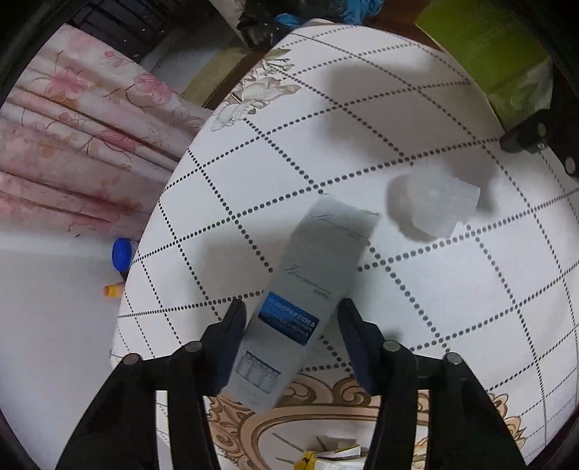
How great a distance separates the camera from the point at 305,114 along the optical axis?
0.449 feet

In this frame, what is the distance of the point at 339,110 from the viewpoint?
5.05 inches

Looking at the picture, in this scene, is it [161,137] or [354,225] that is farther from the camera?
[161,137]

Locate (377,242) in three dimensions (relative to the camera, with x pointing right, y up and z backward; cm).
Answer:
(4.7, 0.2, -11.6)

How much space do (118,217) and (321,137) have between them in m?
0.81

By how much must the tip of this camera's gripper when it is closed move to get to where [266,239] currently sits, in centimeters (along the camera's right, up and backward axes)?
(-1.5, 3.9, -0.9)

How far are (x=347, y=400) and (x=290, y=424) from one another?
5.0 centimetres

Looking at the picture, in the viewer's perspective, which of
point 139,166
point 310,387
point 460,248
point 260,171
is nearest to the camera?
point 460,248

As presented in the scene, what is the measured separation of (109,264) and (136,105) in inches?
28.03

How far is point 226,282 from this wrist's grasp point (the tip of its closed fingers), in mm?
50

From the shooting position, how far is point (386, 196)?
0.12 meters

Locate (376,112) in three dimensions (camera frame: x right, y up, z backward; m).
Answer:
(0.056, 0.087, -0.119)

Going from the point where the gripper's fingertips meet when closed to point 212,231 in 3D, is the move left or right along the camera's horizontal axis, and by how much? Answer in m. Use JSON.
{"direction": "left", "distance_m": 0.058}

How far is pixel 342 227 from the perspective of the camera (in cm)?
12.1

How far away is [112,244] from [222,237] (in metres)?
1.11

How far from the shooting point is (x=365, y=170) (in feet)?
0.40

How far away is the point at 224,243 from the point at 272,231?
0.04m

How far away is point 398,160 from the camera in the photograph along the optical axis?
0.11 metres

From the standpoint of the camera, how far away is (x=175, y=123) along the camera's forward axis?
0.68 m

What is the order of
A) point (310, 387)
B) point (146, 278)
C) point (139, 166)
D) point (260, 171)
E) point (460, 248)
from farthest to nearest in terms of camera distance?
point (139, 166) > point (146, 278) > point (260, 171) > point (310, 387) > point (460, 248)

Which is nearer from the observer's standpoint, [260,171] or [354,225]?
[354,225]

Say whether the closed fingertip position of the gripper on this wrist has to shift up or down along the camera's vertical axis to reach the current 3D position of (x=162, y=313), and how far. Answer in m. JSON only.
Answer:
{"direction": "down", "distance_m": 0.029}

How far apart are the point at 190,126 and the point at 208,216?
2.648 feet

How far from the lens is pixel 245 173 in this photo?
15.0 cm

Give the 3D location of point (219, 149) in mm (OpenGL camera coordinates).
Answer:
(-59, 78, -162)

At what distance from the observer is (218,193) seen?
0.16 metres
